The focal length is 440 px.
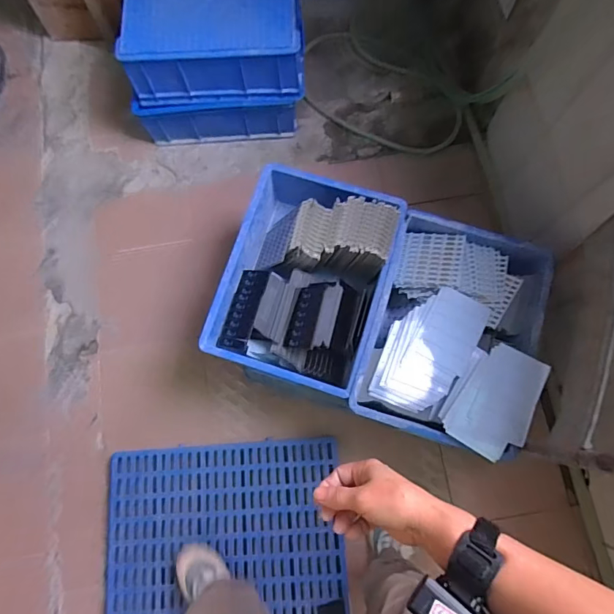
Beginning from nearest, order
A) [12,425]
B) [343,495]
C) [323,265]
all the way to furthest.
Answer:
[343,495]
[323,265]
[12,425]

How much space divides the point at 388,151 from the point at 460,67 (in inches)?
14.55

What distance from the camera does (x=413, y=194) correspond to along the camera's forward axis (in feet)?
4.535

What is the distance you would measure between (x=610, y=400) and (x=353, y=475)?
83.8cm

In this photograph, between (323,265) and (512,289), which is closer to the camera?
(512,289)

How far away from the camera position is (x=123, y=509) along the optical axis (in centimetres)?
115.8

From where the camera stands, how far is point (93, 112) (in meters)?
1.496

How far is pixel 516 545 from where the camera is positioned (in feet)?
1.237

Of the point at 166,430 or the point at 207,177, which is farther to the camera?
the point at 207,177

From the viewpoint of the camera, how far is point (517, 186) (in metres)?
1.226

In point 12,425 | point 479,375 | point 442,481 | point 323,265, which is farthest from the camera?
point 12,425

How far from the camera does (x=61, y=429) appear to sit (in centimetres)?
125.2

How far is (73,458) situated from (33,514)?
0.276 metres

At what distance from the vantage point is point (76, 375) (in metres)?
1.290

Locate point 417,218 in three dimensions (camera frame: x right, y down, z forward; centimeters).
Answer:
(25.4, -20.5, 102.4)

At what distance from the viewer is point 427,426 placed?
930 mm

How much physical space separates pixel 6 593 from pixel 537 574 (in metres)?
1.484

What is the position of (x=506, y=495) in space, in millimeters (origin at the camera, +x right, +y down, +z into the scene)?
(523, 493, 1161)

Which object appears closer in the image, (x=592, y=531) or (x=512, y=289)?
(x=512, y=289)

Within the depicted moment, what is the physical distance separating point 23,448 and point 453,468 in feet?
4.146

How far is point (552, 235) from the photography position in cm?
115.3

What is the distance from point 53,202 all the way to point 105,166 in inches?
7.99

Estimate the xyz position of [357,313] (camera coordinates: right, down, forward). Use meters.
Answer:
(0.117, 0.016, 1.033)
